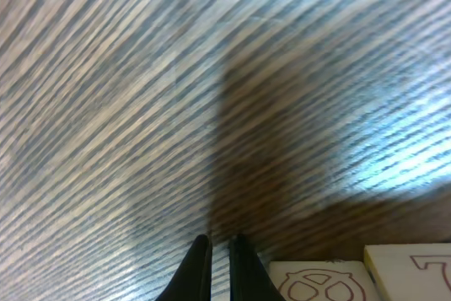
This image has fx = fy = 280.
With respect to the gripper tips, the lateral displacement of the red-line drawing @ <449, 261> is 6.4cm right.
